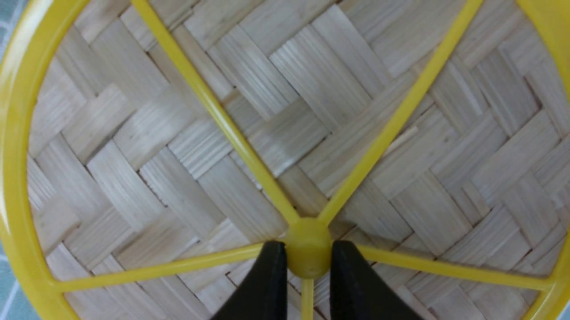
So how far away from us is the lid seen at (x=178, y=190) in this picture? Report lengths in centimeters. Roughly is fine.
~12 cm
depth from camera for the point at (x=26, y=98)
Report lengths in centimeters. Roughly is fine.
~12 cm
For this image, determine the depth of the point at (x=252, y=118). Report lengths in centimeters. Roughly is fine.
~12 cm
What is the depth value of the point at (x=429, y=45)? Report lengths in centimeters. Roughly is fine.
~11 cm
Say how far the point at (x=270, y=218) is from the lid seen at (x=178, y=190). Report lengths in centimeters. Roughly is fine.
~3 cm
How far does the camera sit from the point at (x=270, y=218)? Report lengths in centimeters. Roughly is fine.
~12 cm
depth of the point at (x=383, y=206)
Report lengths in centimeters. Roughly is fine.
~12 cm
